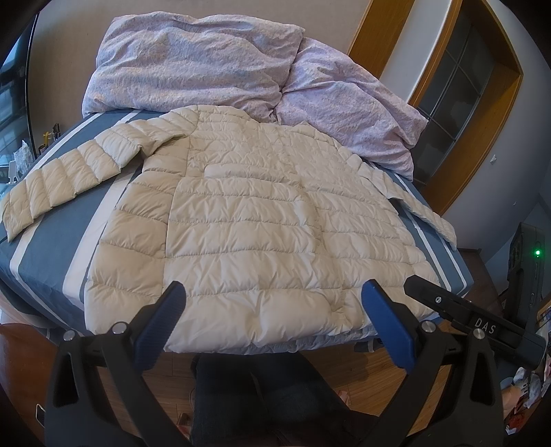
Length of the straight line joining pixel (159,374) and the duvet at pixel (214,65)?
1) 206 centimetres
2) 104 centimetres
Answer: 2)
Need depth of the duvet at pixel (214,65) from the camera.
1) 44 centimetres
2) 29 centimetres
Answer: 1)
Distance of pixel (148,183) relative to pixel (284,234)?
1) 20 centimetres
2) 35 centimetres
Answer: 1)
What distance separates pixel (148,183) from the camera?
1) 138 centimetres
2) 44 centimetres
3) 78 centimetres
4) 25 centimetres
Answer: 4)
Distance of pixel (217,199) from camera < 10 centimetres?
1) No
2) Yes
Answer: 1)
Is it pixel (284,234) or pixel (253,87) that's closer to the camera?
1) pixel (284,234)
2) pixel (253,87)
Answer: 1)
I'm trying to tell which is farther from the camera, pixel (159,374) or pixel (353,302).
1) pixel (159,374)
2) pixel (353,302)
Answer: 1)
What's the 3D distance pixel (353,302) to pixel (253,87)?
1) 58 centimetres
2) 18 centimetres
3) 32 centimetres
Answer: 1)
